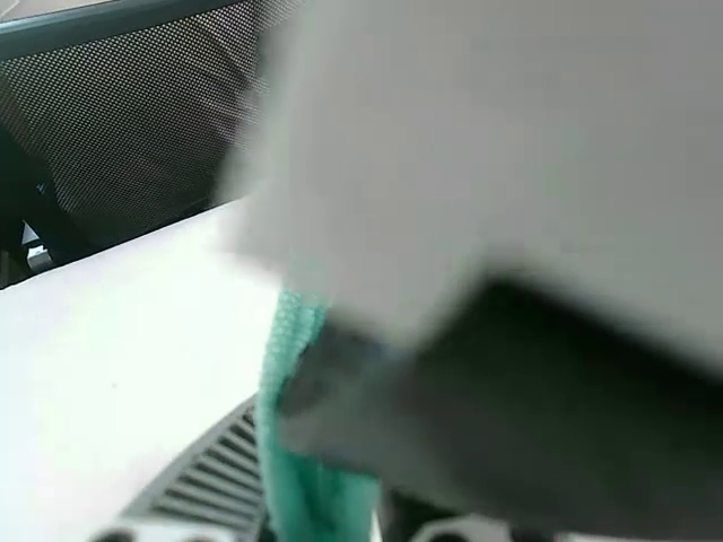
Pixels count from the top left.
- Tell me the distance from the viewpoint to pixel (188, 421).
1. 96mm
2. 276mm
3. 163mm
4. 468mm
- 2
